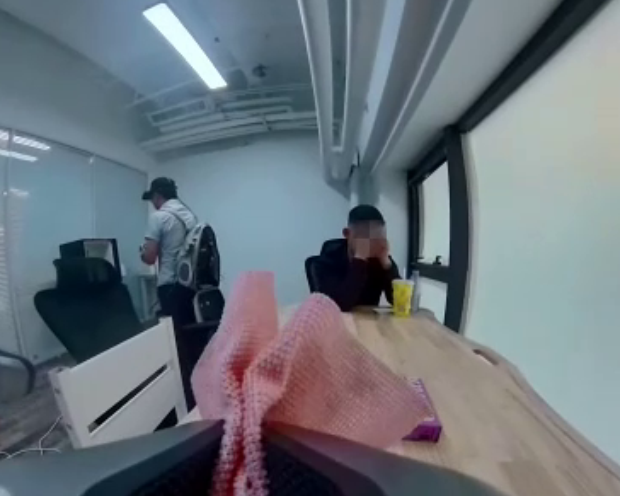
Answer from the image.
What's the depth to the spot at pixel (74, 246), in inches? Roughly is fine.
Approximately 66 inches.

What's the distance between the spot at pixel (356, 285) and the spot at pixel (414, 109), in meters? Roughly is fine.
Approximately 1.01 meters.

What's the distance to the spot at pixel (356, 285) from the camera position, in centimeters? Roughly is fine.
Approximately 119 centimeters.

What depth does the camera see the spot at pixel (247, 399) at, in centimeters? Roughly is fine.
Approximately 9 centimeters.

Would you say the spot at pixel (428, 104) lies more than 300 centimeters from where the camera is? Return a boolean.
False

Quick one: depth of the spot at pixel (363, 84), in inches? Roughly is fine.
Approximately 56 inches.

